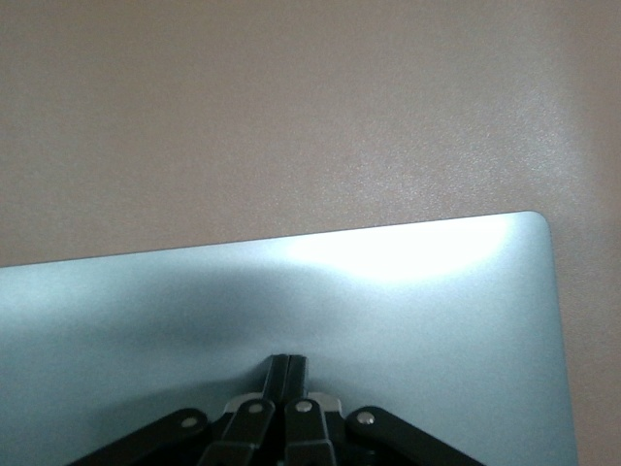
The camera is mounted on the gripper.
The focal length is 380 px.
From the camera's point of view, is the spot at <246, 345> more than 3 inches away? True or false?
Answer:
True.
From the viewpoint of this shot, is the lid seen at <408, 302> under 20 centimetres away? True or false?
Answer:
True.
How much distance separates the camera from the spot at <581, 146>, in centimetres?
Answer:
18
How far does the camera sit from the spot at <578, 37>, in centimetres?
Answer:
18
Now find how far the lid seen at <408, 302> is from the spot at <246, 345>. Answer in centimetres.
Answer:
7
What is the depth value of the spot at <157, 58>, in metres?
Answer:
0.16
